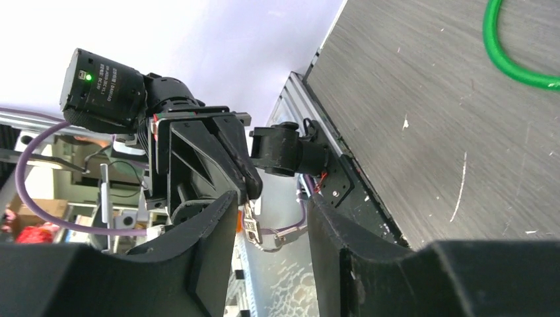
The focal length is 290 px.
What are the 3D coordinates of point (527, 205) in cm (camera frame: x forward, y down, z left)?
(25.8, 4.0, -22.9)

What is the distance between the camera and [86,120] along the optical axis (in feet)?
0.79

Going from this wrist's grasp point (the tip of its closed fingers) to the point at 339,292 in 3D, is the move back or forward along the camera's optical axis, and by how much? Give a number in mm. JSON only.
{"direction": "back", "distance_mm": 79}

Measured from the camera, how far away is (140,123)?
0.28 meters

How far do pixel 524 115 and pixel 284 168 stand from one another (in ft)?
1.00

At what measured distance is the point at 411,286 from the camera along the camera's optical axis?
4.1cm

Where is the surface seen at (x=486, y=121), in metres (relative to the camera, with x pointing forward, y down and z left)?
(0.302, -0.044, -0.224)

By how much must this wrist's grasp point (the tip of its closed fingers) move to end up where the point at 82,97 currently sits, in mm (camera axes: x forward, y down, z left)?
(82, -71, 155)

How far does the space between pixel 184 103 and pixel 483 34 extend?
1.078ft

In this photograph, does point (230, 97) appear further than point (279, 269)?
Yes

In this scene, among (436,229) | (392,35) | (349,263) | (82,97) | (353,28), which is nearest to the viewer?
(349,263)

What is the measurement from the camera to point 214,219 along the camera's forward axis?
0.10 meters

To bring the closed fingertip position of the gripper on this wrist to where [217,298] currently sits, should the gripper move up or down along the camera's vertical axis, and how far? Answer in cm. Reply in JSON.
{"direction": "down", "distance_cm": 2.9}

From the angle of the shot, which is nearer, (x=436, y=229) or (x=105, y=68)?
(x=105, y=68)

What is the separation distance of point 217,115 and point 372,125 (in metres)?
0.31

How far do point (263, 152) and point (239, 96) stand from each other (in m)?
0.35

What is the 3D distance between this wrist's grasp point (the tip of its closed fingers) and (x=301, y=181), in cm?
47.2

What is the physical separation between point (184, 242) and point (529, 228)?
0.31 metres

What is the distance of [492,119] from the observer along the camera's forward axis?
0.30 meters

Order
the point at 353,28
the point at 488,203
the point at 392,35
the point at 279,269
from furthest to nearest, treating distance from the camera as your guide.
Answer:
1. the point at 279,269
2. the point at 353,28
3. the point at 392,35
4. the point at 488,203

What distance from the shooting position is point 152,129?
20.3 cm

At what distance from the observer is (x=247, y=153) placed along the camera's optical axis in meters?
0.19

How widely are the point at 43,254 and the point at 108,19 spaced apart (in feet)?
2.31

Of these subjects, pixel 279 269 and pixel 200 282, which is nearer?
pixel 200 282

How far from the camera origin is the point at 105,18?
0.58 m

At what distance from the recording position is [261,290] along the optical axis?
706 mm

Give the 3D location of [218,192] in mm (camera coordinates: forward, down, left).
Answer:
(185, 20, 38)
